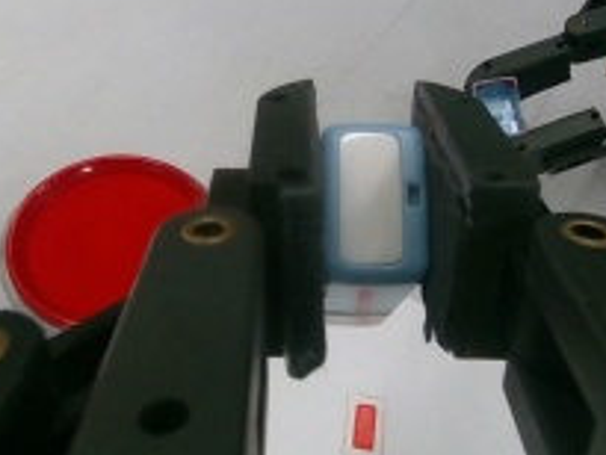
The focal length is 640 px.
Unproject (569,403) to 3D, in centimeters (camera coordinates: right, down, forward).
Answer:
(3.2, 2.1, 7.7)

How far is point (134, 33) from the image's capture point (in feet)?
1.030

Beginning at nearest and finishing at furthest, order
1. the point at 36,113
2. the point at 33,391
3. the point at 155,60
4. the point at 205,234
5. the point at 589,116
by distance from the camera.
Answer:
1. the point at 33,391
2. the point at 205,234
3. the point at 589,116
4. the point at 36,113
5. the point at 155,60

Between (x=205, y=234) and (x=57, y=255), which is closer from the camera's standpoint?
(x=205, y=234)

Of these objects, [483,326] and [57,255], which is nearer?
[483,326]

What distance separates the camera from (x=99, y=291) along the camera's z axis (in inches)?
8.77

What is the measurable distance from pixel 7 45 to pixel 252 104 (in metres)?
0.118

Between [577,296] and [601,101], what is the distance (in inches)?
11.99

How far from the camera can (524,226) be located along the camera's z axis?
0.279 feet

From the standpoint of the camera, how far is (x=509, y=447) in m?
0.223

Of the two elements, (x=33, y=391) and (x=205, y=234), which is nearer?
(x=33, y=391)

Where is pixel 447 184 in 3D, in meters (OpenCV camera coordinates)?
(0.021, -0.006, 0.091)

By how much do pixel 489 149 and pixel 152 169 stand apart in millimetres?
182

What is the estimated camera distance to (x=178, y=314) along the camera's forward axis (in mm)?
66

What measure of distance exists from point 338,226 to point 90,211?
0.164 m

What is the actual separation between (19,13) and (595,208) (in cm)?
28.9

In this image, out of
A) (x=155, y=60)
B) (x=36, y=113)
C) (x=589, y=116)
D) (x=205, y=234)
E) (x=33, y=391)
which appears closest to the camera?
(x=33, y=391)

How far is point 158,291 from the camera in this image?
6.9 centimetres

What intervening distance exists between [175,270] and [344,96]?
0.249m

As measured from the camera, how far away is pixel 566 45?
23.7cm

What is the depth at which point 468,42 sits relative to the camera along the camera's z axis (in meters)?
0.346

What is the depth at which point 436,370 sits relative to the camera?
0.236 meters

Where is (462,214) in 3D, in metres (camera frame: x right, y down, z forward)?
(0.021, -0.002, 0.085)
